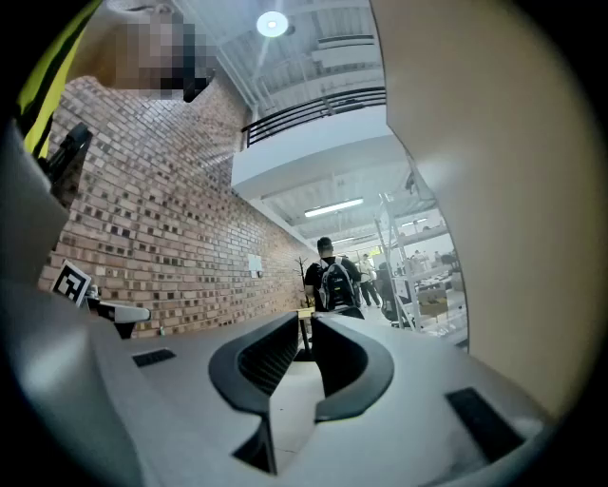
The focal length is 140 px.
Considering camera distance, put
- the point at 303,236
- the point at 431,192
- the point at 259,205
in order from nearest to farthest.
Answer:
the point at 431,192
the point at 259,205
the point at 303,236

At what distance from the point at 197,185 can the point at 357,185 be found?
2707 mm

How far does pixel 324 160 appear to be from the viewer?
4.988ft

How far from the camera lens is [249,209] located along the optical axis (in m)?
1.986

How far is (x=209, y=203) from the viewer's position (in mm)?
1268

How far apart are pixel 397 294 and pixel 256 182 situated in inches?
89.36

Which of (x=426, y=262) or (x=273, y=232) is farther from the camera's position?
(x=273, y=232)

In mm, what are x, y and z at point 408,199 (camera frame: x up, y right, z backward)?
(480, 1201, -1412)

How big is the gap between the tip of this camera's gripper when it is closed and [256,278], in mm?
1855

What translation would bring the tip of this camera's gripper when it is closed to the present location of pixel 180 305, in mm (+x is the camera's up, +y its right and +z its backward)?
(-406, -875, -664)

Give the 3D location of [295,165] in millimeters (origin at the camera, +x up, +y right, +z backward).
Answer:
(870, -104, -1533)

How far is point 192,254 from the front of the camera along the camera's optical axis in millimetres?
988

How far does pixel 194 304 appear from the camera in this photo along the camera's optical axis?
88.5 centimetres

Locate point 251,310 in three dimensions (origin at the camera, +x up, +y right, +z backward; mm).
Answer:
(-813, -625, -1516)

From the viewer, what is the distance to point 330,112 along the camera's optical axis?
5.327 ft

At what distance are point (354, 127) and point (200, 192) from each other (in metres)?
1.779

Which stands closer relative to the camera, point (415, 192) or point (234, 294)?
point (234, 294)

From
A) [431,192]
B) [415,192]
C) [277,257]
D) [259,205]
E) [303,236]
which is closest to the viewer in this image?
[431,192]

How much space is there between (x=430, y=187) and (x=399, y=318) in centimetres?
174.5

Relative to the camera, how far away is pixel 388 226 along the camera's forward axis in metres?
1.631

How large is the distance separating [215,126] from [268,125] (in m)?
0.909

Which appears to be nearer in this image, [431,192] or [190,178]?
[190,178]

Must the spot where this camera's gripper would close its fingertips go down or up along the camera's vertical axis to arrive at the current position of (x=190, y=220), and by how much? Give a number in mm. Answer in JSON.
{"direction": "up", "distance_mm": 228}

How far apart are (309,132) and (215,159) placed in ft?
3.834

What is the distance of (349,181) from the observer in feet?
8.413

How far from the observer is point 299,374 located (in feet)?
3.844

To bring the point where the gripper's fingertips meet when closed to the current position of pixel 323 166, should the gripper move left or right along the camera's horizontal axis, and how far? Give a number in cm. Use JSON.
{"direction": "right", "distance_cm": 23.2}
